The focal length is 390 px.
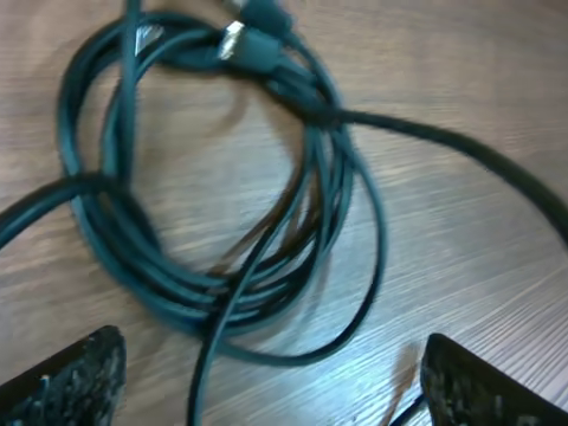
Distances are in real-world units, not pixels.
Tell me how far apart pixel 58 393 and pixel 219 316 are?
97 millimetres

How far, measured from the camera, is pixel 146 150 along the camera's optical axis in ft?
0.511

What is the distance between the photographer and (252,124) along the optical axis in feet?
0.606

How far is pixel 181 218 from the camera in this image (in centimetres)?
16.4

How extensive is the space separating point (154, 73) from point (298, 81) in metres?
0.066

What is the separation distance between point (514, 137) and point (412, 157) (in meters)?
0.145

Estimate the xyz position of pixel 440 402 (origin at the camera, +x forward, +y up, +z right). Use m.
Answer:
(0.087, -0.043, 0.036)

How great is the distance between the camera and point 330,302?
21.2cm

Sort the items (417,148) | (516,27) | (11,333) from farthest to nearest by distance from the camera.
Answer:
(516,27) → (417,148) → (11,333)

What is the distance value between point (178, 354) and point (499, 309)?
10.77 inches

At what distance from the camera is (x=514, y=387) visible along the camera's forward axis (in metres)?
0.067

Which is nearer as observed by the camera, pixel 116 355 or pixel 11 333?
pixel 116 355

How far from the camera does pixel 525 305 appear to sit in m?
0.345

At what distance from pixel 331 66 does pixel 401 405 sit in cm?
21.3

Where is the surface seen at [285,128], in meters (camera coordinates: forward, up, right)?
(0.196, 0.043, 0.001)

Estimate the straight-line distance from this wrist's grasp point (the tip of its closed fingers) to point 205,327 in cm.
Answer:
7.7

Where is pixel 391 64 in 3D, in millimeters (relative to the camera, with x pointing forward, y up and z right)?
(243, 94, 68)

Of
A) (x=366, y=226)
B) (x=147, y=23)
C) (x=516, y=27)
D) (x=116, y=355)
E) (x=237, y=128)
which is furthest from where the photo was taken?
(x=516, y=27)

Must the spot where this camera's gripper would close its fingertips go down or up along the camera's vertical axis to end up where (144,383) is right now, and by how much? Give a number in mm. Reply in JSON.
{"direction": "down", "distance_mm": 36}

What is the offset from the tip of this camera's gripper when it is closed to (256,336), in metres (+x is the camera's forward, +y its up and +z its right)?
(0.089, -0.026, -0.011)

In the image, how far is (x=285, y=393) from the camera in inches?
7.64

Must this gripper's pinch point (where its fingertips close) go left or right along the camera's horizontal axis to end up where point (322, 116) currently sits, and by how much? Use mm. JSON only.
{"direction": "right", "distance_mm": 22}

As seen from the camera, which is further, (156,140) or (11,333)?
(156,140)

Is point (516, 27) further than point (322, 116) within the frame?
Yes

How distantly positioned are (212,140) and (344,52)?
10.1 cm

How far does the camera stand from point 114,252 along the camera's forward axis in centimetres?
14.0

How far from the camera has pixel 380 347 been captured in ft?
0.770
